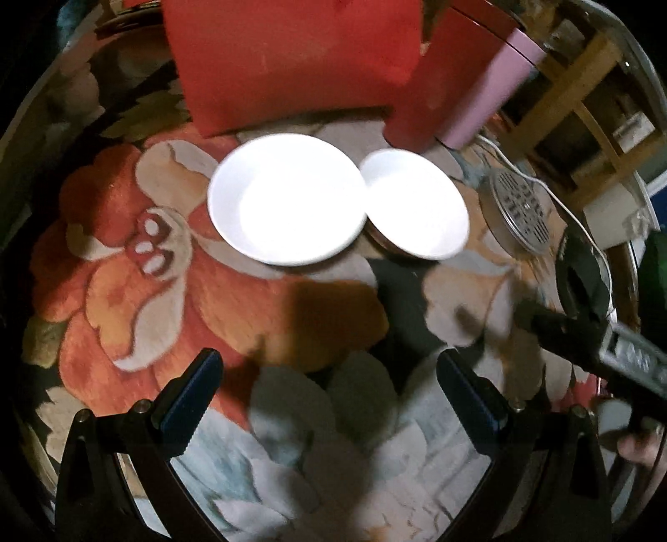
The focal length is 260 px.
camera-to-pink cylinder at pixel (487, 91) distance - 206 mm
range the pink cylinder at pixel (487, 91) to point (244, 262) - 336 mm
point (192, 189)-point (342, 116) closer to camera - point (192, 189)
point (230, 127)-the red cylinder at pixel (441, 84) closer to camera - the red cylinder at pixel (441, 84)
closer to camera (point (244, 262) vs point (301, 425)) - point (301, 425)
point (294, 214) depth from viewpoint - 201 mm
